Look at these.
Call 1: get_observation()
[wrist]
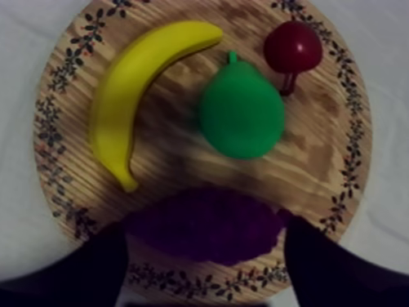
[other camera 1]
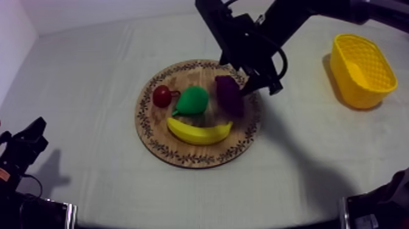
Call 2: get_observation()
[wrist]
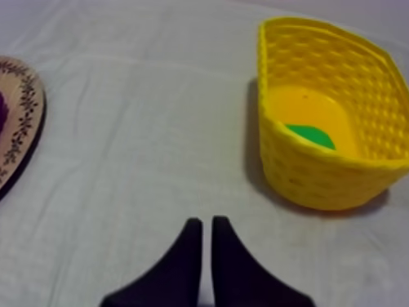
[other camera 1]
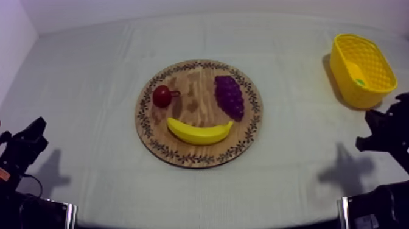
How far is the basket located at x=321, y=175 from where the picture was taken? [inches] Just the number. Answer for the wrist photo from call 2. 10.1
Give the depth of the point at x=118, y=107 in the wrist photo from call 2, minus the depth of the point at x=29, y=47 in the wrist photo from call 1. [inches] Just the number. 5.5
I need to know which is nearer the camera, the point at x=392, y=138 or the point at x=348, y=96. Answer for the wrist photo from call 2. point at x=392, y=138
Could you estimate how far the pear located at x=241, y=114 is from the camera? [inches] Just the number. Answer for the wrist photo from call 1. 8.4
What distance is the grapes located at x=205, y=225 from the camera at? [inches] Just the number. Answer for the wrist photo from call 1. 8.2
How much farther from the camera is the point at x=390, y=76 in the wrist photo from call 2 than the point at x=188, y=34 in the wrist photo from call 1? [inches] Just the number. 4.1
